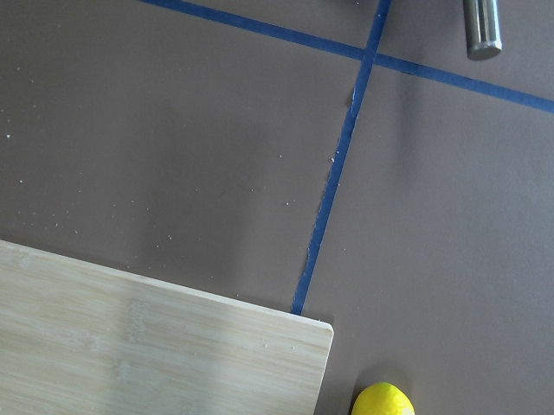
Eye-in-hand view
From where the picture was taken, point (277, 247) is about 14.3 inches away.
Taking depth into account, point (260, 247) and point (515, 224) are 9.0 inches apart.
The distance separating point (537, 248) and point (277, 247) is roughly 9.2 inches.
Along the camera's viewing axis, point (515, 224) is 14.1 inches out.
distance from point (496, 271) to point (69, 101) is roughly 16.4 inches
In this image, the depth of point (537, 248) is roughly 14.1 inches.
